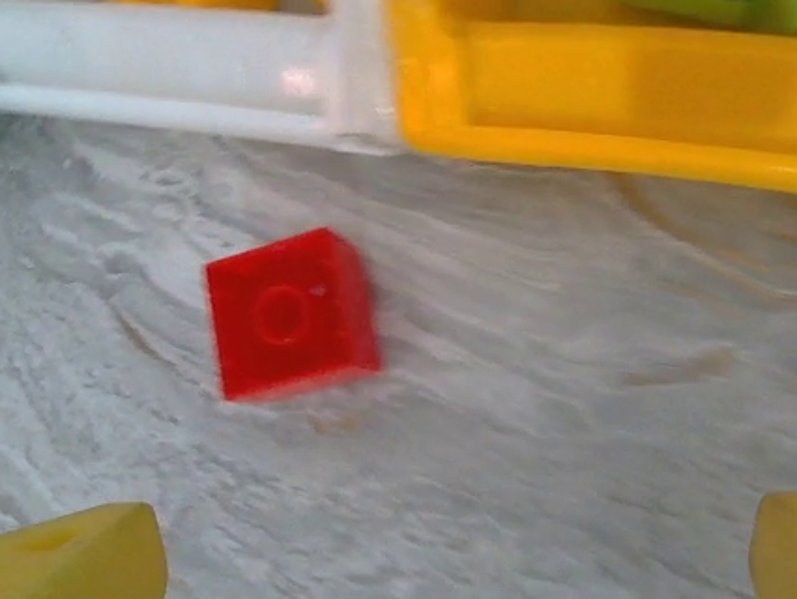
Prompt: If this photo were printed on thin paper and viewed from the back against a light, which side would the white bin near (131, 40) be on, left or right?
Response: Right.

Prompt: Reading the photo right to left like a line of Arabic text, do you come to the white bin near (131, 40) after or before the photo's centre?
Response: After.

